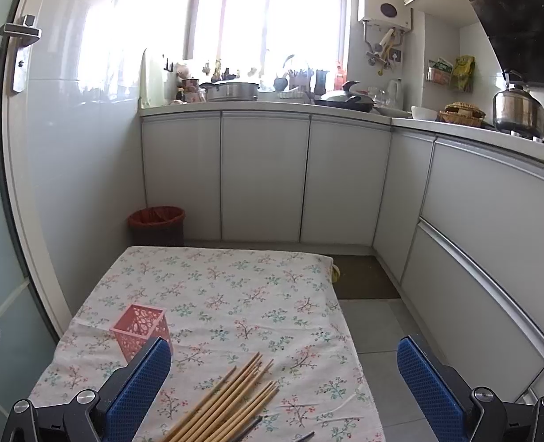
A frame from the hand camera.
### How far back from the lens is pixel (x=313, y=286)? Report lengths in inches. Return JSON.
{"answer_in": 25.6}

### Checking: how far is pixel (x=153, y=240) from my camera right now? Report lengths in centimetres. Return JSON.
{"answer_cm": 105.6}

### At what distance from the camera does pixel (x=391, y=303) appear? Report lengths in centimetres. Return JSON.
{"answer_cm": 107.2}

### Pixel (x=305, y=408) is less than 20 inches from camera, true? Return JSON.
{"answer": true}

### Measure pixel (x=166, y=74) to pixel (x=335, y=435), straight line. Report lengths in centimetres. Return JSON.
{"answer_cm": 172.7}

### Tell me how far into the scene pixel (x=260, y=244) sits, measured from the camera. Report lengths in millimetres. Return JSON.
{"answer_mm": 1401}

